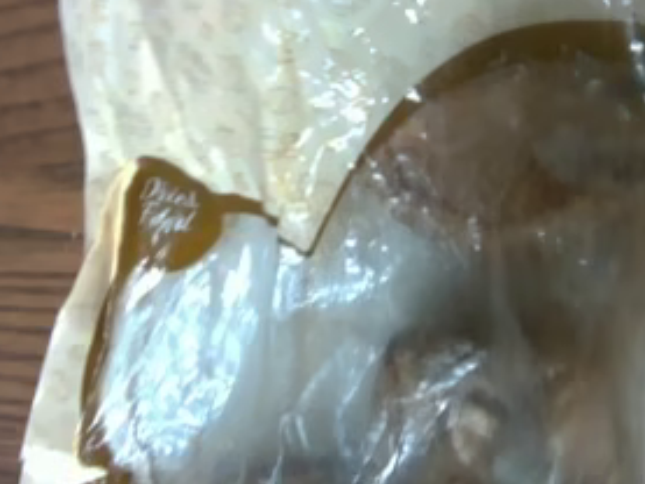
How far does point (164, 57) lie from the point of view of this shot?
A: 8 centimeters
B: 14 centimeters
B: 14 centimeters
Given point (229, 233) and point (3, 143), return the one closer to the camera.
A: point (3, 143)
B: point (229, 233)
B: point (229, 233)
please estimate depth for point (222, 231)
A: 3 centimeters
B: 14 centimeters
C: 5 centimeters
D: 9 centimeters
B: 14 centimeters
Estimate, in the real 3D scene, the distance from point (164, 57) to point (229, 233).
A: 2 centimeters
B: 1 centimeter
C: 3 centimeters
C: 3 centimeters
